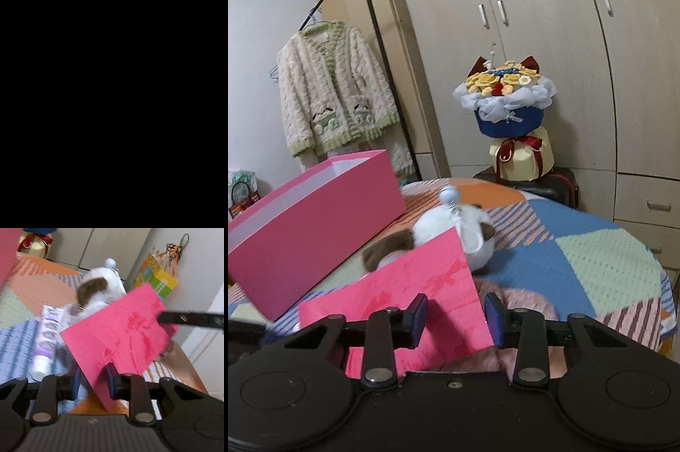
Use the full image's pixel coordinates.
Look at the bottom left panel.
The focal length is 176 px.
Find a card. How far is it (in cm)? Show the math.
Pixel: (121, 333)
Opposite edges: (103, 308), (143, 372)
Apparent size = sqrt((143 - 103)**2 + (372 - 308)**2) = 75 px
Real size ~ 8.3 cm
Distance from the camera = focal length * real size / apparent size = 176 * 8.3 / 75 = 19.5 cm
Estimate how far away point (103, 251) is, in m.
0.98
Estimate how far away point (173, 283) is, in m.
0.67
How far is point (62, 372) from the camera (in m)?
0.17
